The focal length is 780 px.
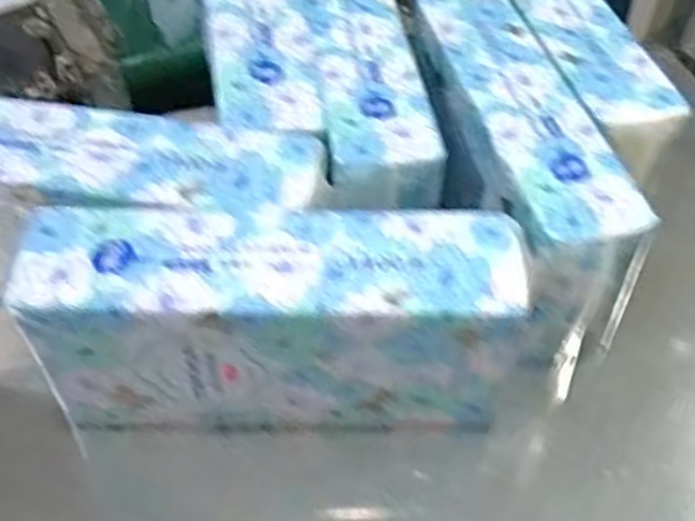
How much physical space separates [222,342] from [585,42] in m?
0.430

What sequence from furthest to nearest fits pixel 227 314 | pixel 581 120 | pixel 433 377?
1. pixel 581 120
2. pixel 433 377
3. pixel 227 314

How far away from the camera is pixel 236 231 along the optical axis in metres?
0.547

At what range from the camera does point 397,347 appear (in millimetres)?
536

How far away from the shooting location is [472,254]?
0.536 meters

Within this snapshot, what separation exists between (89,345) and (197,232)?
107 millimetres

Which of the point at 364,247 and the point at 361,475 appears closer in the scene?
the point at 364,247

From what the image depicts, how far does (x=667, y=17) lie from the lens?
1.269 meters

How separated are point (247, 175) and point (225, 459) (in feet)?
0.801

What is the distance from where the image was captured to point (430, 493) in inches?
26.01

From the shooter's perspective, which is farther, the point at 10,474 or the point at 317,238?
the point at 10,474

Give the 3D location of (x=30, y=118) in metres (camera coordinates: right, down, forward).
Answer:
(-0.252, -0.113, 0.622)

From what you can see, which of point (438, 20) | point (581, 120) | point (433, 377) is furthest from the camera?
point (438, 20)

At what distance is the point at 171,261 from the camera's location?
53.1 cm

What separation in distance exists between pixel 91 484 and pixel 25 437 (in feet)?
0.240

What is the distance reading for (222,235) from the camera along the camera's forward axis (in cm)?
54.5

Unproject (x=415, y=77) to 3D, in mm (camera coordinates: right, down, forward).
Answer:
(59, -159, 673)

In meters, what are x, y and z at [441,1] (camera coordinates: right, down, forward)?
(0.088, -0.244, 0.732)

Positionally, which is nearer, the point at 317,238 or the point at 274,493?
the point at 317,238

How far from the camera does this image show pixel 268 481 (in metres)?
0.669

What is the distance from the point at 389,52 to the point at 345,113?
97 millimetres

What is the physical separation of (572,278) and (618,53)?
24.7 cm

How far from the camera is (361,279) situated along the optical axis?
20.50 inches
